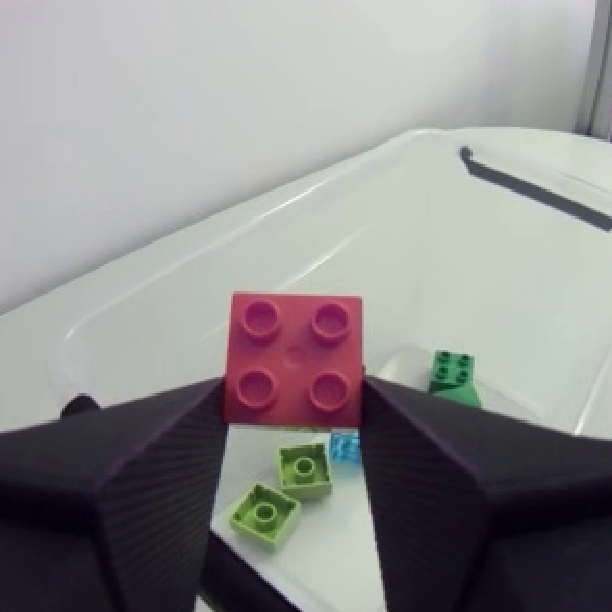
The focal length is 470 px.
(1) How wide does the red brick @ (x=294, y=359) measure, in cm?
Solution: 3.0 cm or so.
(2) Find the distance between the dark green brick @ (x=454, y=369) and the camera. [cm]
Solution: The camera is 33.5 cm from the dark green brick @ (x=454, y=369).
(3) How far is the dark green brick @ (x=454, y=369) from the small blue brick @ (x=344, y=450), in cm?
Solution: They're about 10.6 cm apart.
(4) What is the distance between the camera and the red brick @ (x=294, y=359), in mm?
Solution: Roughly 104 mm.
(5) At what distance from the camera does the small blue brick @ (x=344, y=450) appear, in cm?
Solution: Maybe 29.7 cm.
